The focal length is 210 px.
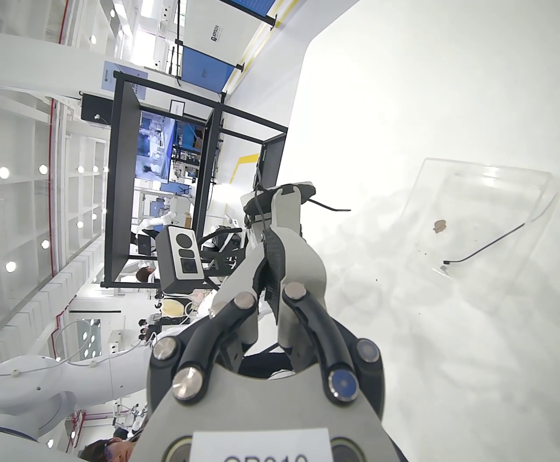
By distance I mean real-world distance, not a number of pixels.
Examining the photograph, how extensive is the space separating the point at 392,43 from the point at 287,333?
40.3 centimetres

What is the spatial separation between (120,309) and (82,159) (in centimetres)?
292.4

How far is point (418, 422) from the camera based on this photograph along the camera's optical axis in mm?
206

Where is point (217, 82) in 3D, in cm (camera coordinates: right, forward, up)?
(-93.7, 319.3, 216.8)

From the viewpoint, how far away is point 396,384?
0.235 m

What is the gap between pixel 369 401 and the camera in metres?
0.057

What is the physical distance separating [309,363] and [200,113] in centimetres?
338.0

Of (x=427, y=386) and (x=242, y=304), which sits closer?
(x=242, y=304)

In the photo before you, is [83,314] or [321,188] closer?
[321,188]

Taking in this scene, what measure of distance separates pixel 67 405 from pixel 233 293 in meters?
0.576

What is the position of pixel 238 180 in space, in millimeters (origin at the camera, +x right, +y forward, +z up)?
(-499, 2667, 533)

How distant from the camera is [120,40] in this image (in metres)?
3.718

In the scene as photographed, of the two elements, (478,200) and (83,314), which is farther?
(83,314)

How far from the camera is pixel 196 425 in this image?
0.048m

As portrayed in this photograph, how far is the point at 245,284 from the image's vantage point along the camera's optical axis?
94 mm

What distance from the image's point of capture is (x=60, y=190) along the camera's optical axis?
338.8 centimetres

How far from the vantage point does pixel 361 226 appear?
310 millimetres
